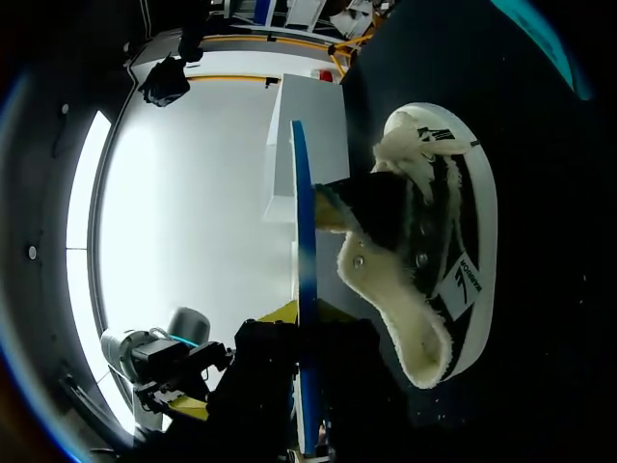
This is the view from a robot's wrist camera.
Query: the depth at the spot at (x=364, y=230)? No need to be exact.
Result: roughly 102 mm
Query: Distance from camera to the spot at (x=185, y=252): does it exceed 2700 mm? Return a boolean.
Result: false
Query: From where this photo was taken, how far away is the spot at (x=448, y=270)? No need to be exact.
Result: roughly 102 mm
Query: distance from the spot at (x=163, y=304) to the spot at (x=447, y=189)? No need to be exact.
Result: roughly 1770 mm
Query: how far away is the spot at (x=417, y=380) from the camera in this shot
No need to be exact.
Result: roughly 119 mm
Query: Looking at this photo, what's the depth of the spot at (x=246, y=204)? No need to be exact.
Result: roughly 1467 mm
